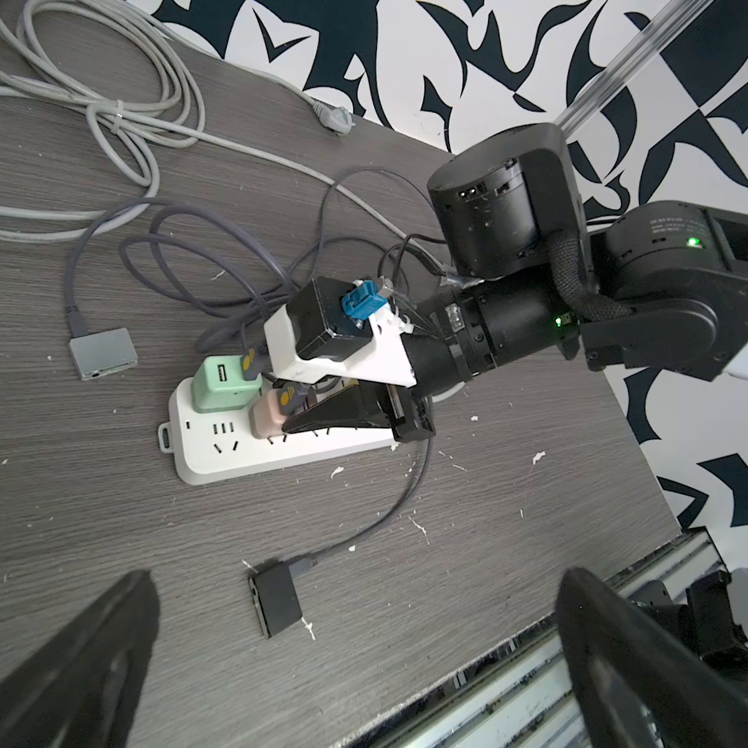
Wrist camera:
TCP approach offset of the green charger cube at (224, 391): 19 cm
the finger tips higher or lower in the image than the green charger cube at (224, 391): lower
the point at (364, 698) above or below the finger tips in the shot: below
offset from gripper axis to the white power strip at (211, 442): left 10 cm, down 11 cm
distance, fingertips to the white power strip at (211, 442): 24 cm
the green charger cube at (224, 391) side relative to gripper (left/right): left
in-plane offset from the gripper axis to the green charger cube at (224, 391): left 9 cm, down 6 cm
